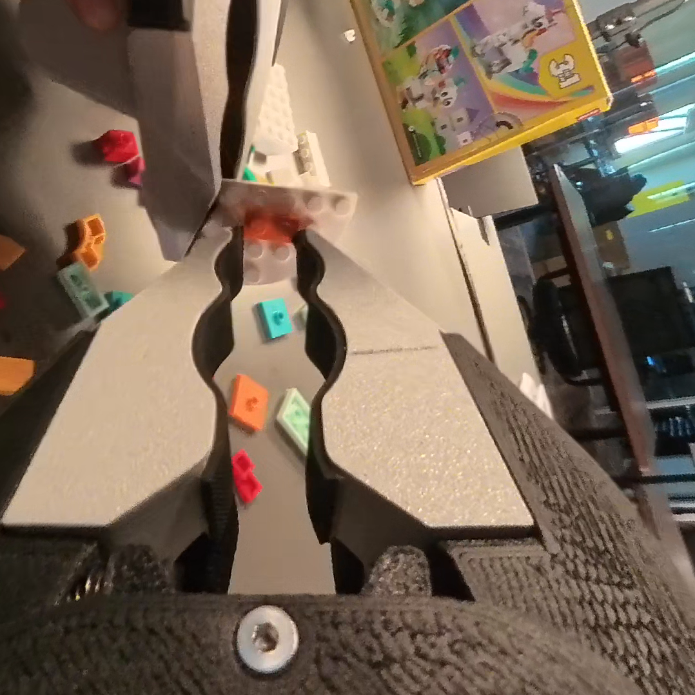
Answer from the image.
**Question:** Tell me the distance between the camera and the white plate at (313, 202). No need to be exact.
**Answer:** About 15 centimeters

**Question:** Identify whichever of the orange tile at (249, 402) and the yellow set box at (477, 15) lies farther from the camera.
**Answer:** The yellow set box

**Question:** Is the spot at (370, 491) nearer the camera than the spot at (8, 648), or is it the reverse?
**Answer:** The spot at (8, 648)

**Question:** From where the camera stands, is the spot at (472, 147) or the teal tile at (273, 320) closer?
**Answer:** The teal tile at (273, 320)

